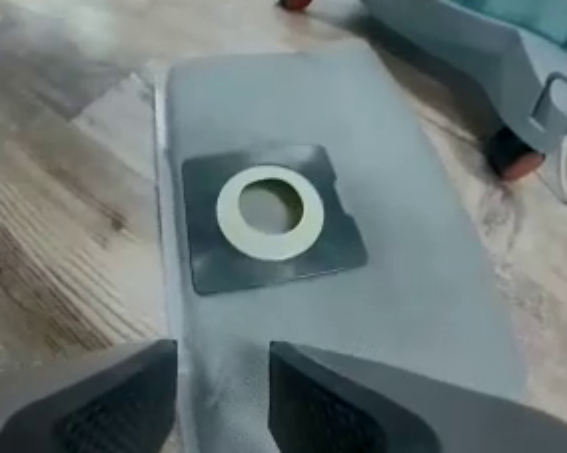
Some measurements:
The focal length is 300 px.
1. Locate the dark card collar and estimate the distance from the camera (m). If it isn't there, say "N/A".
(330, 262), 0.189m
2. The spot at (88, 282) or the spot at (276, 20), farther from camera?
The spot at (276, 20).
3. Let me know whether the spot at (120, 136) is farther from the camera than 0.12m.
Yes.
